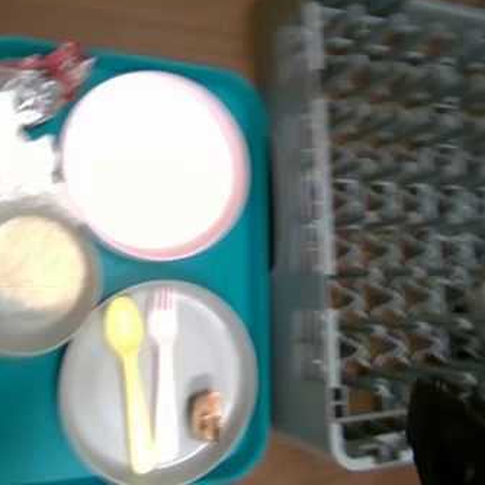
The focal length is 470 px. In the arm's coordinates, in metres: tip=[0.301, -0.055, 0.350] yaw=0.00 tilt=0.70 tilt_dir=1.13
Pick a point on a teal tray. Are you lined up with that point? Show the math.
Teal tray: pixel (15, 450)
Where the gripper would land, going straight down: (50, 321)
Gap right in the picture: about -0.022 m
Gap up in the picture: about -0.111 m
Picture right, in the arm's axes = (cos(yaw), sin(yaw)) = (cos(0.00), sin(0.00)) = (1.000, 0.000)
Picture up, in the arm's axes = (-sin(yaw), cos(yaw)) = (0.000, 1.000)
Move = gap right * picture right + gap up * picture up = -0.022 * (1.000, 0.000) + (-0.111) * (0.000, 1.000) = (-0.022, -0.111) m
Goal = tip + move = (0.301, -0.055) + (-0.022, -0.111) = (0.279, -0.166) m
Length of the move = sqrt((-0.022)^2 + (-0.111)^2) = 0.113 m
Lined up (within 0.02 m)? 0.113 >= 0.02, so no
